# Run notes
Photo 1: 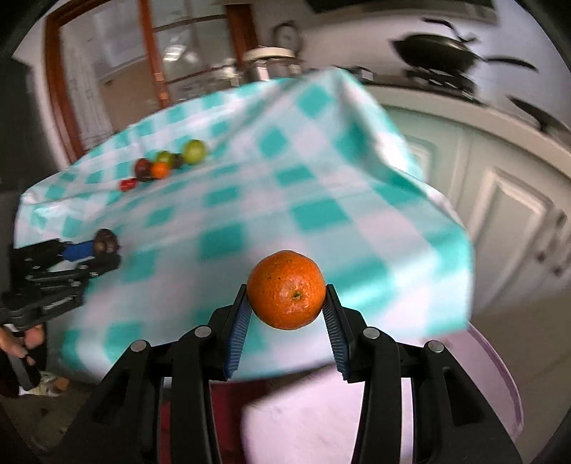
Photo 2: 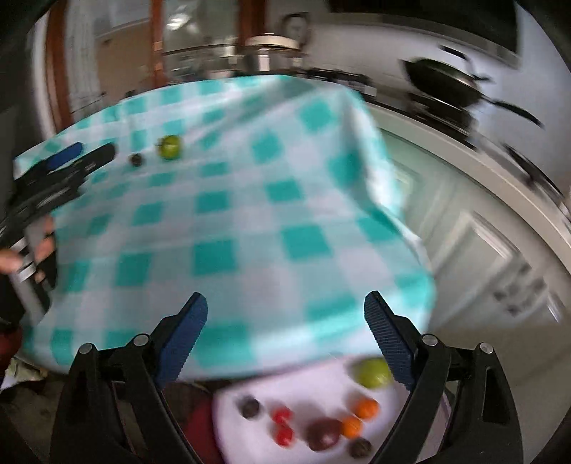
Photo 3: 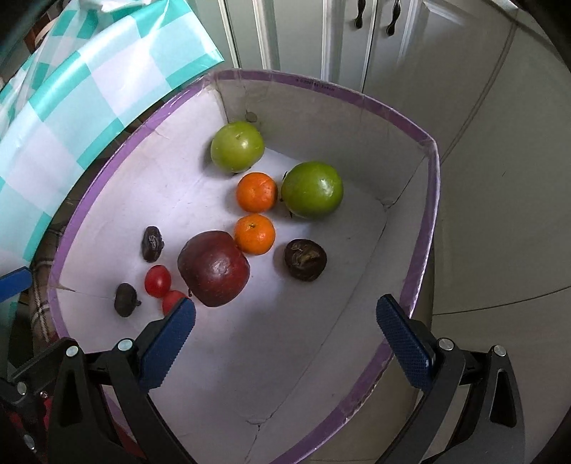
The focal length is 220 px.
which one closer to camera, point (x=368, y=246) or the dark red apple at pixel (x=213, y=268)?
the dark red apple at pixel (x=213, y=268)
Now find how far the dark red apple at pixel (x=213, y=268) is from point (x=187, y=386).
about 138mm
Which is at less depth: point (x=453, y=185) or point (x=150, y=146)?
point (x=150, y=146)
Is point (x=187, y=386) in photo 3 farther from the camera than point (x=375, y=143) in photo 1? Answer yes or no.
no
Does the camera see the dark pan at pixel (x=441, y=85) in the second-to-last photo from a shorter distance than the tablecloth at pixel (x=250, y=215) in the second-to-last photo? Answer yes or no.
no
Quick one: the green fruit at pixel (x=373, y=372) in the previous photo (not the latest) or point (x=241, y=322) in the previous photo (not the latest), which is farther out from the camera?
the green fruit at pixel (x=373, y=372) in the previous photo (not the latest)
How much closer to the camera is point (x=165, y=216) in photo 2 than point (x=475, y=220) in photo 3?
67mm
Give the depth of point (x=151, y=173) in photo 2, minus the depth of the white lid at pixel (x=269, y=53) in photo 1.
-457mm
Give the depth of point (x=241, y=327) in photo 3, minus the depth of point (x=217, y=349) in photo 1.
130mm
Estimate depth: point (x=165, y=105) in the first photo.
about 1179mm
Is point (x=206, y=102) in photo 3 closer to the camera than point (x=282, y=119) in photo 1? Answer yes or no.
yes
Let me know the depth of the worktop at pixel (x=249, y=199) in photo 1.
about 295mm
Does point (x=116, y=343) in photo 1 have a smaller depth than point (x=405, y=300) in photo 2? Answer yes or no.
yes
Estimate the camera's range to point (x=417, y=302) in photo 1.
about 179mm
